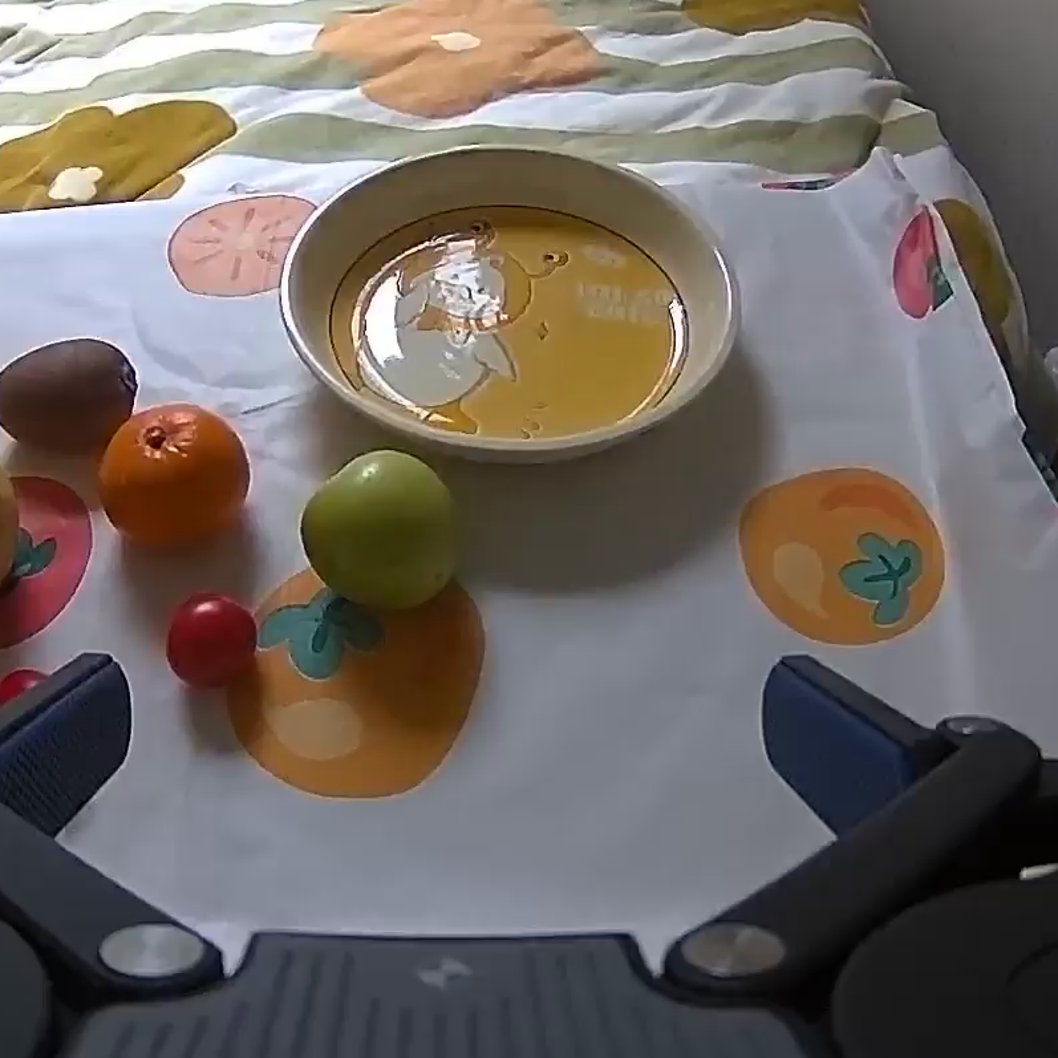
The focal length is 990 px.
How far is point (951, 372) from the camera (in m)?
0.397
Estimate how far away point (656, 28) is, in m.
1.015
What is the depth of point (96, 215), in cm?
52.3
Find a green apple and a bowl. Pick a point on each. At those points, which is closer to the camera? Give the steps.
Green apple: at (377, 527), depth ~ 33.7 cm
Bowl: at (489, 299), depth ~ 46.1 cm
Depths: 33.7 < 46.1
Answer: green apple
